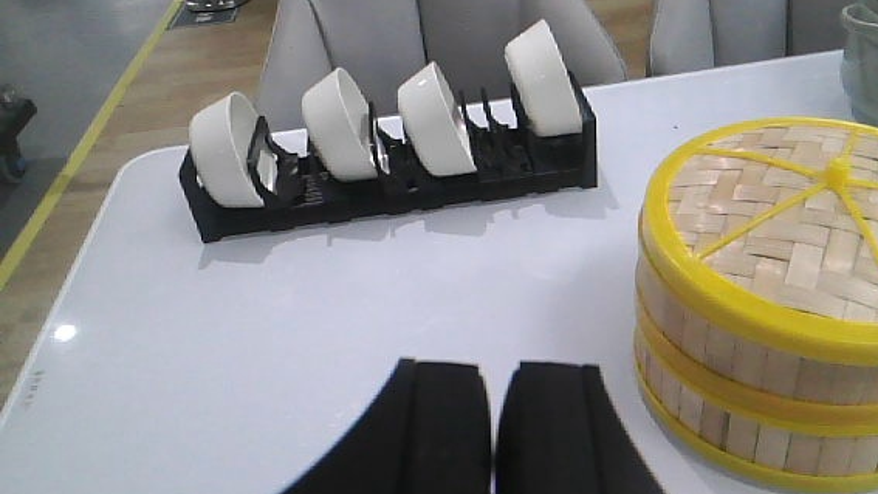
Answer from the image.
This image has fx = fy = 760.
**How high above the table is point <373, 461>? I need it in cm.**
Approximately 34.7 cm

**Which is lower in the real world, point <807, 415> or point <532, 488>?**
Point <807, 415>

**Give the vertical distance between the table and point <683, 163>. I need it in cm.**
Approximately 15.0 cm

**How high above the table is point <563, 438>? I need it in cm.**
Approximately 34.2 cm

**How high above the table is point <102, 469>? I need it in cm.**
Approximately 0.0 cm

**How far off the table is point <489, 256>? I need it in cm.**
Approximately 0.0 cm

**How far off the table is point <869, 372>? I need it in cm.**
Approximately 10.3 cm

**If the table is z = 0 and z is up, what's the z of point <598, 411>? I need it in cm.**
Approximately 33.9 cm

